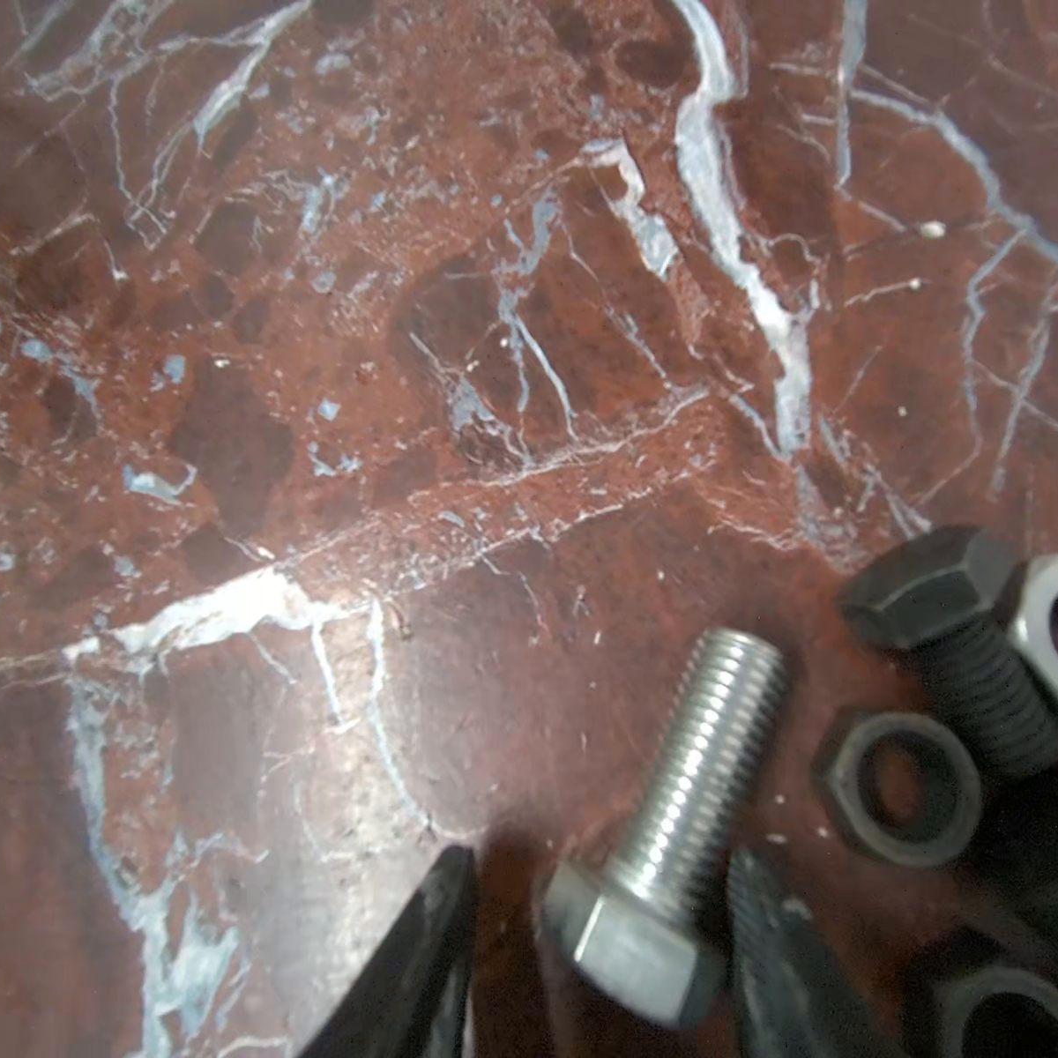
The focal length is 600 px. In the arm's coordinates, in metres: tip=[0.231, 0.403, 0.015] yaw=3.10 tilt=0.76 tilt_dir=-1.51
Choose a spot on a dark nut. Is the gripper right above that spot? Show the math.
Dark nut: pixel (927, 839)
Where the gripper would land: (586, 869)
Offset right in the image ≈ 0.051 m
Offset up in the image ≈ 0.006 m
Image right, in the arm's axes = (cos(yaw), sin(yaw)) = (cos(3.10), sin(3.10)) = (-0.999, 0.042)
Image up, in the arm's axes = (-sin(yaw), cos(yaw)) = (-0.042, -0.999)
Move = offset right × image right + offset up × image up = 0.051 × (-0.999, 0.042) + 0.006 × (-0.042, -0.999) = (-0.051, -0.004) m
Goal = tip + move = (0.231, 0.403) + (-0.051, -0.004) = (0.180, 0.399) m
Length of the move = √((-0.051)² + (-0.004)²) = 0.051 m
Lined up (within 0.02 m)? 0.051 ≥ 0.02, so no
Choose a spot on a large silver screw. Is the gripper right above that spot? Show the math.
Large silver screw: pixel (622, 920)
Where the gripper would land: (586, 869)
Offset right in the image ≈ 0.006 m
Offset up in the image ≈ -0.005 m
Image right, in the arm's axes = (cos(yaw), sin(yaw)) = (cos(3.10), sin(3.10)) = (-0.999, 0.042)
Image up, in the arm's axes = (-sin(yaw), cos(yaw)) = (-0.042, -0.999)
Move = offset right × image right + offset up × image up = 0.006 × (-0.999, 0.042) + (-0.005) × (-0.042, -0.999) = (-0.006, 0.005) m
Goal = tip + move = (0.231, 0.403) + (-0.006, 0.005) = (0.225, 0.408) m
Length of the move = √((-0.006)² + 0.005²) = 0.008 m
Lined up (within 0.02 m)? 0.008 < 0.02, so yes
